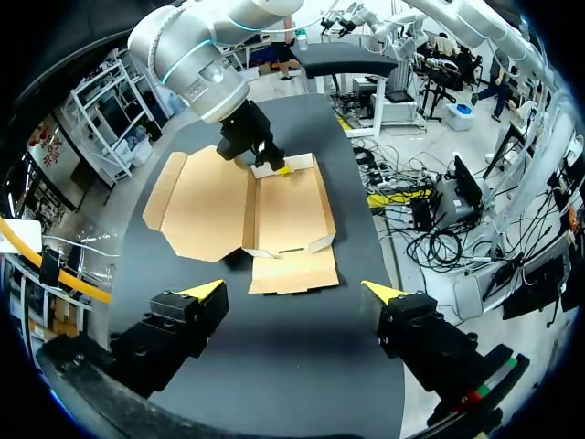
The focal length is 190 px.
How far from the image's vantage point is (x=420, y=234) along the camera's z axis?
92.9 cm

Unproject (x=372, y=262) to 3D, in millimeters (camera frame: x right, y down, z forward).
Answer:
(128, 78, 292)

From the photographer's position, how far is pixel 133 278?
342 mm

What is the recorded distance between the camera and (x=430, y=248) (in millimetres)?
862

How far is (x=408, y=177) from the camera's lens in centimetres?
127.6

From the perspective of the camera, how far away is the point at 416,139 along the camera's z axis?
151.0 cm

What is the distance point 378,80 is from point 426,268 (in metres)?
1.343

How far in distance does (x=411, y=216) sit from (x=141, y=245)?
1.279 metres

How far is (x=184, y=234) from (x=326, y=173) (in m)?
0.306

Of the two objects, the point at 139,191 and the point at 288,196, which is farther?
the point at 139,191

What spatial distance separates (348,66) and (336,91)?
0.991m

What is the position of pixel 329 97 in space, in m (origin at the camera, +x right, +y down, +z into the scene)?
(0.421, -1.393, 1.968)

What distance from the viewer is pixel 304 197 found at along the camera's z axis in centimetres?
38.0

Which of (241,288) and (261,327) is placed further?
(241,288)

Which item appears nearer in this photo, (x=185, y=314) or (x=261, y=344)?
(x=185, y=314)

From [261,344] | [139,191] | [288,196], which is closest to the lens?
[261,344]

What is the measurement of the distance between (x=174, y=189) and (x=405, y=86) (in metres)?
2.118

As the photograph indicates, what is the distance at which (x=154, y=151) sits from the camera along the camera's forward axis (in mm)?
2360

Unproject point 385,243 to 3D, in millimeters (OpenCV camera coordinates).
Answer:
(504, 161, 977)

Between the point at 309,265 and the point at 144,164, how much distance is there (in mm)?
3091

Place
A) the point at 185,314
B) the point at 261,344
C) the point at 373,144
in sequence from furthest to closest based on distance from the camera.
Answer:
the point at 373,144 > the point at 261,344 > the point at 185,314

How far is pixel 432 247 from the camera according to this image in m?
0.858

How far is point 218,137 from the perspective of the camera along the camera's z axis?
58.3 centimetres
